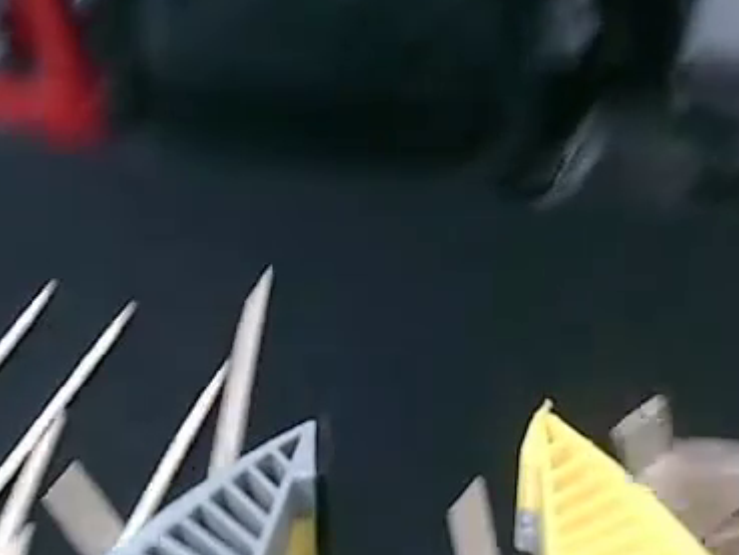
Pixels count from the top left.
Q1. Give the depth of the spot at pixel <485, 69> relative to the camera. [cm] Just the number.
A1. 85

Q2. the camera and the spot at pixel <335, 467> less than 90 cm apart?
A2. Yes

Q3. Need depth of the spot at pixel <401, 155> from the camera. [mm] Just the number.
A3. 923

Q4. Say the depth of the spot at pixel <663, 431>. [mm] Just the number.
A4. 401

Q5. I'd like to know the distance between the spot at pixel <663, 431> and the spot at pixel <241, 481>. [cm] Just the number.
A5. 32

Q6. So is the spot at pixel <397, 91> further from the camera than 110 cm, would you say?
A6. No

